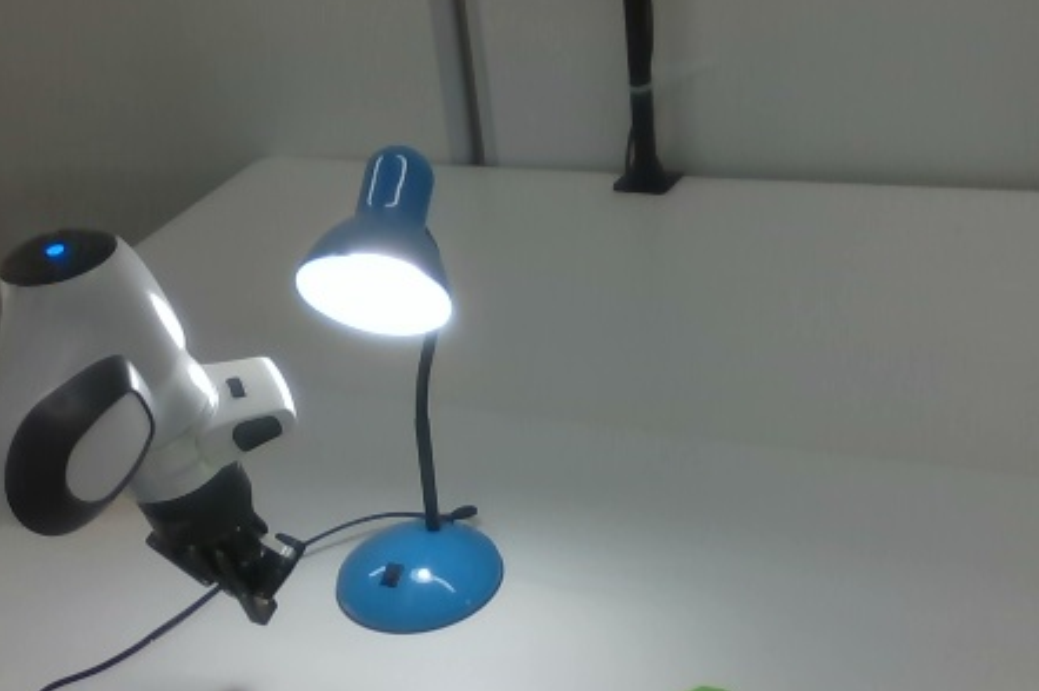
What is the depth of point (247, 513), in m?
0.982
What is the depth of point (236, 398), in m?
0.930
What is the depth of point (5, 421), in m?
0.789
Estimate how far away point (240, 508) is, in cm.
97.4
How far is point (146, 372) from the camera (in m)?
0.858
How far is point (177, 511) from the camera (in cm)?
94.4
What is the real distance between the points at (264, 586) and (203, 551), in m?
0.050
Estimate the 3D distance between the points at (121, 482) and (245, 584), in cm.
21.5
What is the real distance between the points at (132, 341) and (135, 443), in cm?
6.0
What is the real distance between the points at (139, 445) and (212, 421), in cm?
7.8
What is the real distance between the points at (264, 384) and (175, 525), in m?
0.113
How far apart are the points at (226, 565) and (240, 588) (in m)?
0.036
